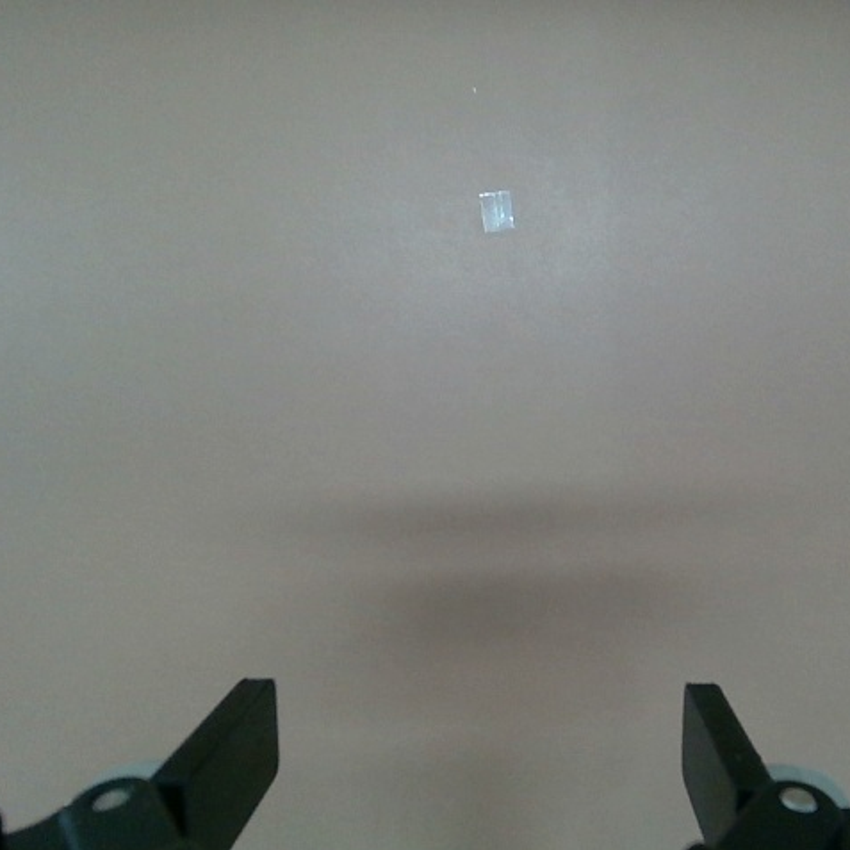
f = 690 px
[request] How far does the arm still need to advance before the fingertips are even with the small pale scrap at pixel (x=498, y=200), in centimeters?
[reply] 39.5 cm
